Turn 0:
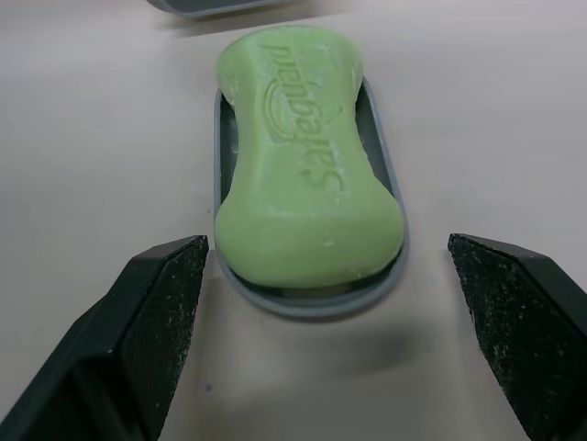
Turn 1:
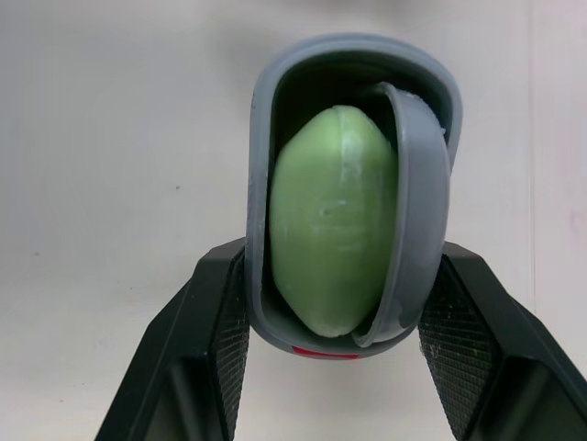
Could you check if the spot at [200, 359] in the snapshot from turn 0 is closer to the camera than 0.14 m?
Yep.

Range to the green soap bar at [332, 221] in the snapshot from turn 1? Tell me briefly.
0.062 m, roughly.

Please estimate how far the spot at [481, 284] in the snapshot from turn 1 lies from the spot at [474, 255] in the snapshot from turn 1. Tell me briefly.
Around 0.008 m.

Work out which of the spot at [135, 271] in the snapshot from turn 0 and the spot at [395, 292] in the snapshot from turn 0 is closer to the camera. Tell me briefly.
The spot at [135, 271] in the snapshot from turn 0.

